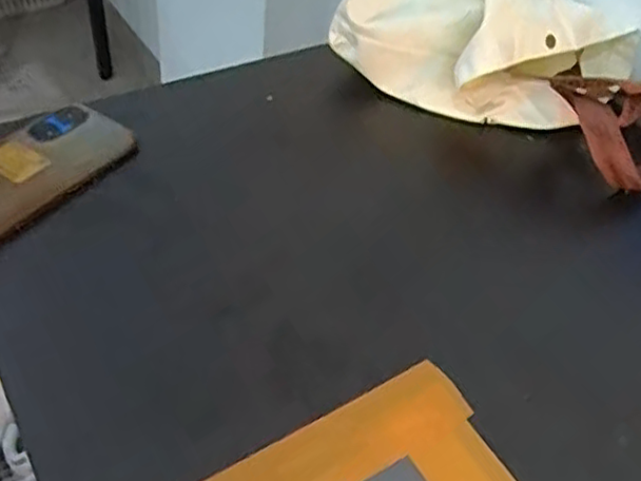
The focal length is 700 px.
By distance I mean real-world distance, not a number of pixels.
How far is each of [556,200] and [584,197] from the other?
24 millimetres

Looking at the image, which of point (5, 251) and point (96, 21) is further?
point (96, 21)

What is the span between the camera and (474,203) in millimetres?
626

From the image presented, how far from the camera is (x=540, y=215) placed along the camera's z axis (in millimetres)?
614

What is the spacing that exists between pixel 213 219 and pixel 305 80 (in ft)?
0.654

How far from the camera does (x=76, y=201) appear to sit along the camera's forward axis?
506mm

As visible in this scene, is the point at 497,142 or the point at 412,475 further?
the point at 497,142

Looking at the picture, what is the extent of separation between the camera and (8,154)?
51.1 centimetres

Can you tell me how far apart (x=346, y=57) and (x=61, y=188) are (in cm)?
27.1

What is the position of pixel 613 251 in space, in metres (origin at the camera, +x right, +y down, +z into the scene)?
(0.247, 0.009, 0.592)

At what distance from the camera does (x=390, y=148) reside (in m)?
0.630

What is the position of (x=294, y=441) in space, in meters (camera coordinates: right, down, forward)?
(-0.014, 0.108, 0.386)

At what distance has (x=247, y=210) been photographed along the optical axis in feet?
1.670

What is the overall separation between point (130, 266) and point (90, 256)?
3.2cm

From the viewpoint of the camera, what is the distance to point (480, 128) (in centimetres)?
62.5

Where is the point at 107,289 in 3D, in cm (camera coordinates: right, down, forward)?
(-13.6, 3.1, 45.3)

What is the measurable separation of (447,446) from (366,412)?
0.157ft

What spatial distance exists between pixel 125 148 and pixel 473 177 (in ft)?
0.986

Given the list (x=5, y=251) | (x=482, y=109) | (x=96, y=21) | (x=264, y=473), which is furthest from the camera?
(x=96, y=21)

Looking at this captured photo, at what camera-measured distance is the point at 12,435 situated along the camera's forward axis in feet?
3.522

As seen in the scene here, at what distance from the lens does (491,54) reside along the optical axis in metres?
0.563

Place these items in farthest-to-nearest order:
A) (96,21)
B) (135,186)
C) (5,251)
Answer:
(96,21) → (135,186) → (5,251)

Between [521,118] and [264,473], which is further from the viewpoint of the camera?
[521,118]
